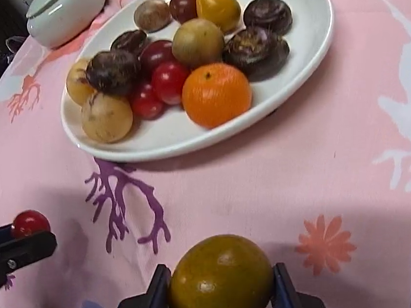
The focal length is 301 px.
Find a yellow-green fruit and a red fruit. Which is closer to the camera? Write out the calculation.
Yellow-green fruit: pixel (222, 283), depth ≈ 9.9 cm
Red fruit: pixel (30, 223), depth ≈ 17.3 cm
Depths: 9.9 < 17.3
Closer: yellow-green fruit
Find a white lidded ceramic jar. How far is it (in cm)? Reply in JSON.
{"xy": [66, 9], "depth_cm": 32.8}
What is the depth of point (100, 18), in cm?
36.8
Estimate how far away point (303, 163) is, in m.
0.18
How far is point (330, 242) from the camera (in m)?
0.16
